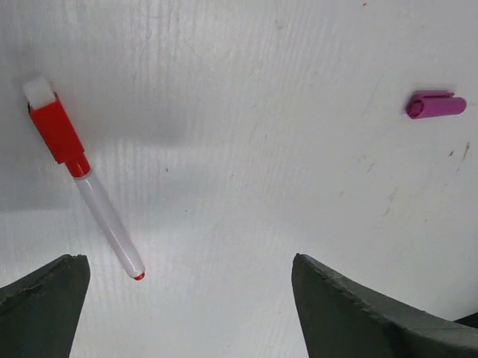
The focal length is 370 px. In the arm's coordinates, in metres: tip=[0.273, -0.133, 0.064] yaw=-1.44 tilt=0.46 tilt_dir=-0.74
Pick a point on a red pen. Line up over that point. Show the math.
Red pen: at (103, 210)
Spot straight below the gripper: (155, 195)
Offset right in the picture ≈ -0.026 m
Offset up in the picture ≈ -0.002 m
Picture right, in the arm's axes = (cos(yaw), sin(yaw)) = (cos(-1.44), sin(-1.44)) = (0.130, -0.991)
Picture up, in the arm's axes = (-sin(yaw), cos(yaw)) = (0.991, 0.130)
Move = offset right · picture right + offset up · picture up = -0.026 · (0.130, -0.991) + (-0.002) · (0.991, 0.130) = (-0.005, 0.026) m
New position = tip + move = (0.273, -0.133) + (-0.005, 0.026) = (0.268, -0.107) m
Distance to move = √((-0.005)² + 0.026²) = 0.026 m
Lined up to begin with (within 0.02 m)? 0.026 ≥ 0.02, so no
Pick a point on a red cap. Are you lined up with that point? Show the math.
Red cap: at (56, 133)
Spot straight below the gripper: (155, 195)
Offset right in the picture ≈ -0.040 m
Offset up in the picture ≈ 0.044 m
Picture right, in the arm's axes = (cos(yaw), sin(yaw)) = (cos(-1.44), sin(-1.44)) = (0.130, -0.991)
Picture up, in the arm's axes = (-sin(yaw), cos(yaw)) = (0.991, 0.130)
Move = offset right · picture right + offset up · picture up = -0.040 · (0.130, -0.991) + 0.044 · (0.991, 0.130) = (0.038, 0.045) m
New position = tip + move = (0.273, -0.133) + (0.038, 0.045) = (0.311, -0.088) m
Distance to move = √(0.038² + 0.045²) = 0.059 m
Lined up (within 0.02 m)? 0.059 ≥ 0.02, so no
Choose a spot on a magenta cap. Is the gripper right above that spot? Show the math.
Magenta cap: at (435, 105)
Spot straight below the gripper: (155, 195)
Offset right in the picture ≈ 0.173 m
Offset up in the picture ≈ 0.029 m
Picture right, in the arm's axes = (cos(yaw), sin(yaw)) = (cos(-1.44), sin(-1.44)) = (0.130, -0.991)
Picture up, in the arm's axes = (-sin(yaw), cos(yaw)) = (0.991, 0.130)
Move = offset right · picture right + offset up · picture up = 0.173 · (0.130, -0.991) + 0.029 · (0.991, 0.130) = (0.051, -0.168) m
New position = tip + move = (0.273, -0.133) + (0.051, -0.168) = (0.324, -0.301) m
Distance to move = √(0.051² + (-0.168)²) = 0.176 m
Lined up (within 0.02 m)? 0.176 ≥ 0.02, so no
